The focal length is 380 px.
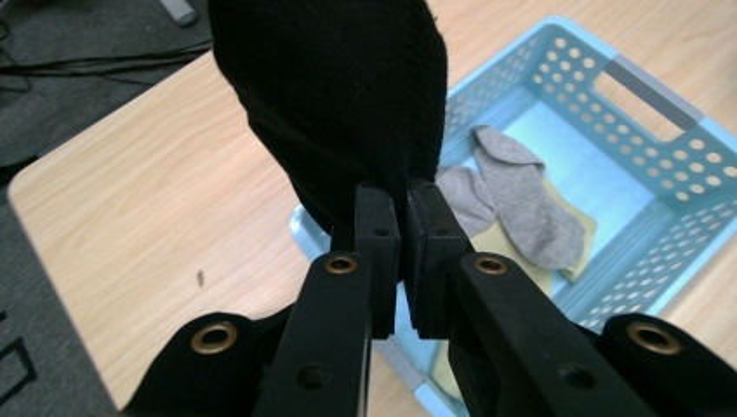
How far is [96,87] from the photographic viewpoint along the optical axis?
1218mm

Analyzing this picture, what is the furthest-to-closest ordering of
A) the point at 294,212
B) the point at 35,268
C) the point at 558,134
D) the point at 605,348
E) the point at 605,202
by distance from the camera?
the point at 35,268 > the point at 558,134 > the point at 605,202 > the point at 294,212 > the point at 605,348

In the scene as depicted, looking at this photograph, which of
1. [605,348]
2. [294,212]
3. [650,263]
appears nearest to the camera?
[605,348]

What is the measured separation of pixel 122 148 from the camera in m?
0.393

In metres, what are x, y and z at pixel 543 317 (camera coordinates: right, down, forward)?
(0.029, 0.018, 0.062)

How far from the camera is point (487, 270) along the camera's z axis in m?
0.076

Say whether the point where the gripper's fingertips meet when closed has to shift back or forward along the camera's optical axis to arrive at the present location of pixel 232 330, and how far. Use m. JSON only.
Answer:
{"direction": "back", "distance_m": 0.048}

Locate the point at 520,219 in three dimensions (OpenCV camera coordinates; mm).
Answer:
(134, 10, 332)

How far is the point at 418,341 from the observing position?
1.040 ft

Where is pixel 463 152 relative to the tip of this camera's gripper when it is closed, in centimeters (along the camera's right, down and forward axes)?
(8.3, -5.8, 26.0)

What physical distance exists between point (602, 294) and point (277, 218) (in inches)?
11.61

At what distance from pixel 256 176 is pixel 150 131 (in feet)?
0.434

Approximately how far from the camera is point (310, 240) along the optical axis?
0.265 meters

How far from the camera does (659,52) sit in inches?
15.98

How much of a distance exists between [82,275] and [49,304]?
876mm

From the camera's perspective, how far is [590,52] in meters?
0.316

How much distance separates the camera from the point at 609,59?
1.010 feet

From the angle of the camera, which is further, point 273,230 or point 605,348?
point 273,230

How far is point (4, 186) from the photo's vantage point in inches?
43.48

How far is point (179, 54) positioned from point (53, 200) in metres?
1.062

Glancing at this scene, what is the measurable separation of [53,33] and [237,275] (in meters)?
1.512

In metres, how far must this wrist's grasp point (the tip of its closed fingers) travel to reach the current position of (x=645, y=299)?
0.235

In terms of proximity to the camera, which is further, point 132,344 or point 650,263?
point 132,344

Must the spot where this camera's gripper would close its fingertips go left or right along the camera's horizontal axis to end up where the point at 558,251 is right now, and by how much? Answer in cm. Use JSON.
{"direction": "right", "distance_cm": 14.5}

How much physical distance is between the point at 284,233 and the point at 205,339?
29.8cm

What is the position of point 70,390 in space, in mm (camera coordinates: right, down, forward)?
(-728, 443, 914)

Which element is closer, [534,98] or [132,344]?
[132,344]
